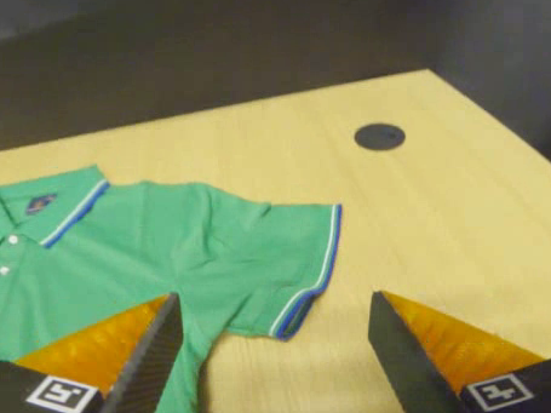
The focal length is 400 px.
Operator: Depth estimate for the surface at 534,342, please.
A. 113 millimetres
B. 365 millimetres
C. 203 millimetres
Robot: C.
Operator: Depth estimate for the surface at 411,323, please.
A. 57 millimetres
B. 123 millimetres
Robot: B.
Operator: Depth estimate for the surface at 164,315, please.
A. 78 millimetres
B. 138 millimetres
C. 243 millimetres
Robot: B.
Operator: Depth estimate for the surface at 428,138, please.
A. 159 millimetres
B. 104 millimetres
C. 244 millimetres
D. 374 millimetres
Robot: D.
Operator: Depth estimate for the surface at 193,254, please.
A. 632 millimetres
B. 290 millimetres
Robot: B.
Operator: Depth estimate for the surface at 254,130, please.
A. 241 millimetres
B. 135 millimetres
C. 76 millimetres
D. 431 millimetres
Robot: D.
